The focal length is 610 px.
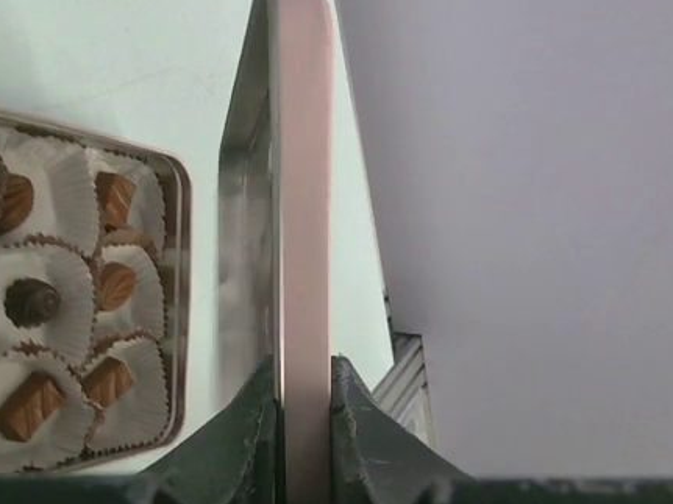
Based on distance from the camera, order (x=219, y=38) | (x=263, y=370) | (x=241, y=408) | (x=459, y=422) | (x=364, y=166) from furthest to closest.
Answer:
(x=459, y=422), (x=364, y=166), (x=219, y=38), (x=263, y=370), (x=241, y=408)

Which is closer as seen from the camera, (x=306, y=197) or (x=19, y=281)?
(x=306, y=197)

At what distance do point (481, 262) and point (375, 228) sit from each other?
5.72 inches

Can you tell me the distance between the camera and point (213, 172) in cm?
48.8

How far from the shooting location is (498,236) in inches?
29.75

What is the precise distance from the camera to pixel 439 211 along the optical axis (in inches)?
30.57

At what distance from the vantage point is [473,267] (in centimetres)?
78.5

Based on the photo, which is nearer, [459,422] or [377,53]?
[377,53]

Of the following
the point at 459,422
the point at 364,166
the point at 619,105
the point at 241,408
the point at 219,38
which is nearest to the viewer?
the point at 241,408

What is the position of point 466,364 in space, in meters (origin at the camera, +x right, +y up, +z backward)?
(0.179, -0.156, -0.843)

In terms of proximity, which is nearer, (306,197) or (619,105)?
(306,197)

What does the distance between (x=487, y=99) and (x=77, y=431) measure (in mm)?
555

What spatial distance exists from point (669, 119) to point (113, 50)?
53.6cm

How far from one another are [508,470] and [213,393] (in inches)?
22.23

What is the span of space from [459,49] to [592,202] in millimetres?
226

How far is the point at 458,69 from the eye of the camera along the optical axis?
705 mm

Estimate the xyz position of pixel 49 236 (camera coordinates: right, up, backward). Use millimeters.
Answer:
(-155, 8, -322)

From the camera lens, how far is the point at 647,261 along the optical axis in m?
0.692

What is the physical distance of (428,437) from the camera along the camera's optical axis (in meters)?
0.895

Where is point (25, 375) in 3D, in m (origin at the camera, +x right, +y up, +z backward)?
(-0.175, -0.069, -0.332)

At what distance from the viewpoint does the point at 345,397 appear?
0.109 metres

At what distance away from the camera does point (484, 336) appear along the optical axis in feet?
2.673

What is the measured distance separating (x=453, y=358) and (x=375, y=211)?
232mm
